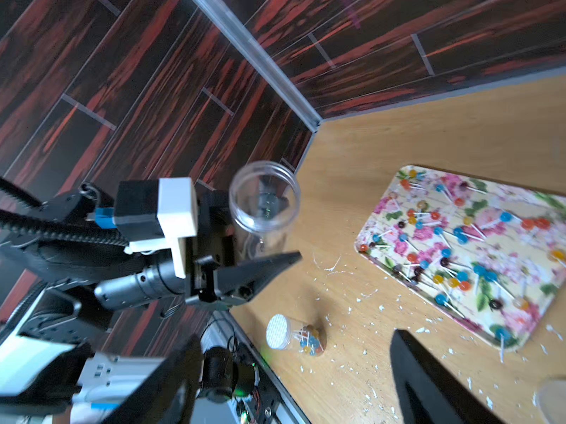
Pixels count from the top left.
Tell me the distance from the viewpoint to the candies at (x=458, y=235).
It's 38.4 centimeters away.
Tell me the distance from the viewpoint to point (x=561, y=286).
It's 28.5 centimeters away.
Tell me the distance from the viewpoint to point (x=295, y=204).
It's 18.8 centimeters away.
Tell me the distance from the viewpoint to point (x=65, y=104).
It's 56.7 centimeters away.
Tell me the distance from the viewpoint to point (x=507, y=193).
It's 36.3 centimeters away.
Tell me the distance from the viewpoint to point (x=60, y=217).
It's 18.6 centimeters away.
